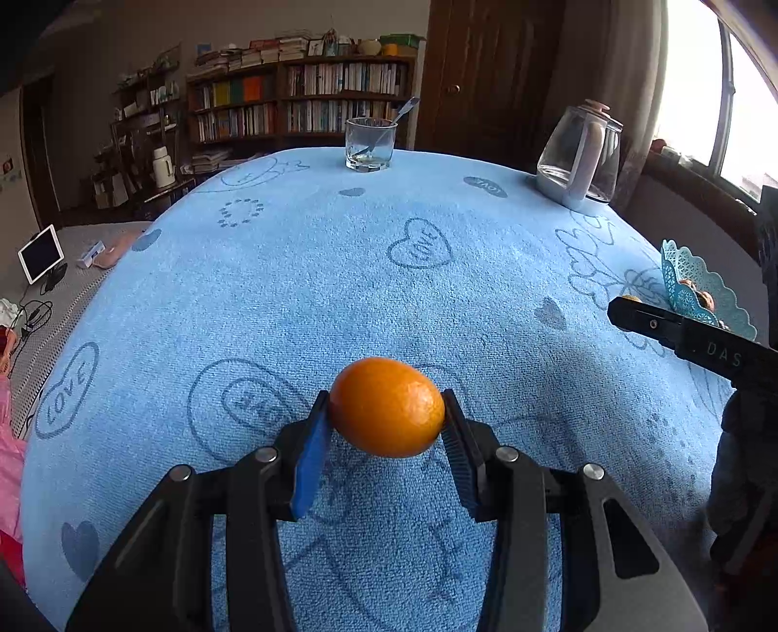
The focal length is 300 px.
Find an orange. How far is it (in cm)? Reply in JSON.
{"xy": [387, 409], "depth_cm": 9.5}
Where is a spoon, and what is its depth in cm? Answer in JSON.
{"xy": [412, 101], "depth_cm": 32.1}
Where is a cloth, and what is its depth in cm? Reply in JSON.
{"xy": [295, 266], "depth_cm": 21.6}
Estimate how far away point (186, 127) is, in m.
1.54
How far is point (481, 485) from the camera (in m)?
0.07
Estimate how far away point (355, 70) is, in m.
1.31
